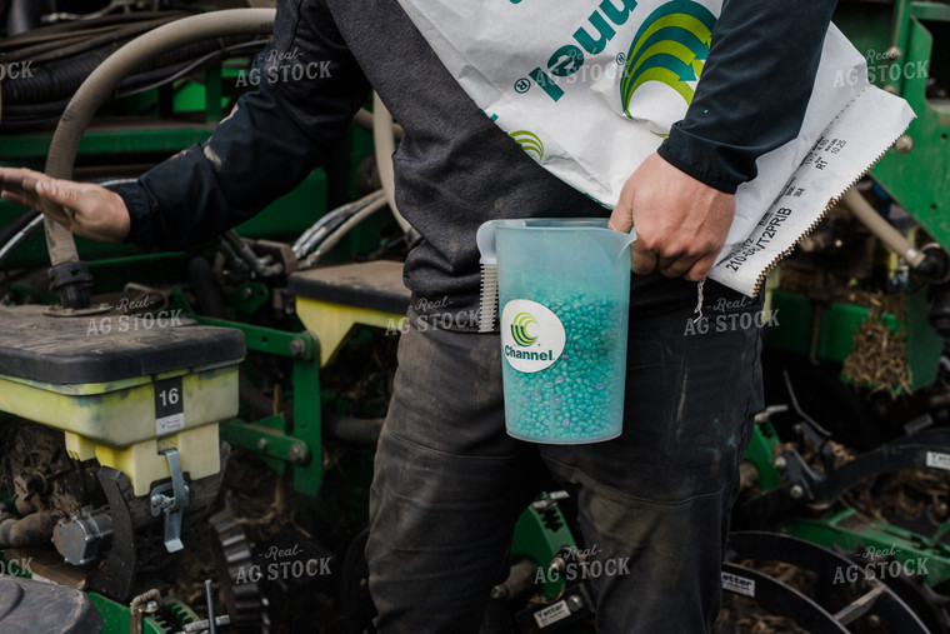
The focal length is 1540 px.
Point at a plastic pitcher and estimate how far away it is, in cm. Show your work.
Pixel: (561, 327)
Opposite edges: (554, 219), (569, 442)
Size in pixels = √((569 − 554)² + (442 − 219)²) = 224 px
Real size ≈ 22.0 cm
Distance = focal length × real size / size in pixels = 1540 × 22.0 / 224 = 151.2 cm
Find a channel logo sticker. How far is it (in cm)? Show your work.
Pixel: (530, 335)
Opposite edges: (516, 299), (543, 369)
Size in pixels = √((543 − 516)² + (369 − 299)²) = 75 px
Real size ≈ 7.4 cm
Distance = focal length × real size / size in pixels = 1540 × 7.4 / 75 = 151.9 cm
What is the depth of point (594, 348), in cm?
151.5
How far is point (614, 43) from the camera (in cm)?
152.5
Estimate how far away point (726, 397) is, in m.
1.620
